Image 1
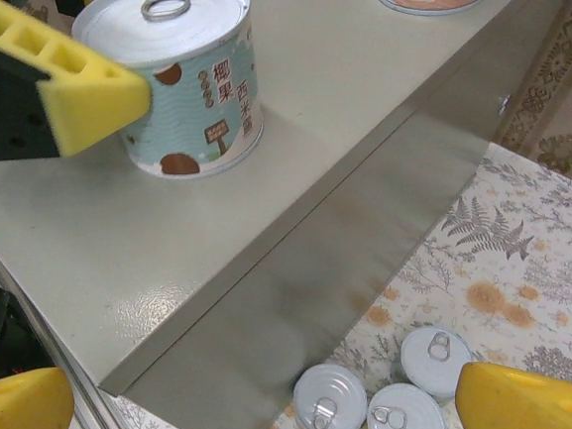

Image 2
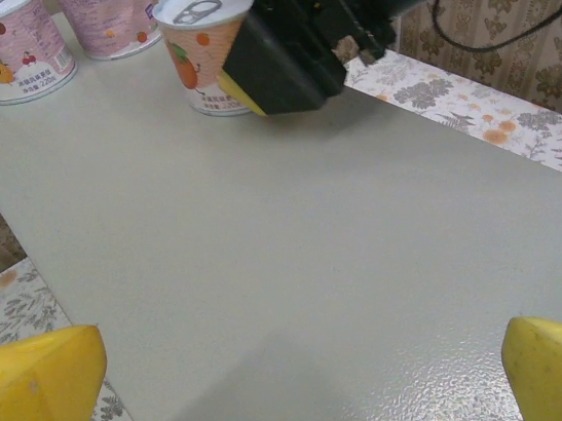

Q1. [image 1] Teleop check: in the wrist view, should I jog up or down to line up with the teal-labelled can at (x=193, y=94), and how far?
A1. Up: 5.8 centimeters

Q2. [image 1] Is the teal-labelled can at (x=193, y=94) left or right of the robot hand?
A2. Left

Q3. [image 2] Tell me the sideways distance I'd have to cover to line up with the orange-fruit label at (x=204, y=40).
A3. Left: 5.3 centimeters

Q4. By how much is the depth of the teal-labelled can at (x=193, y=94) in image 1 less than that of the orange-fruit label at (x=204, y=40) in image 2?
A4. 6.7 centimeters

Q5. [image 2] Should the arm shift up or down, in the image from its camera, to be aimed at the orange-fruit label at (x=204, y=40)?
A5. Up

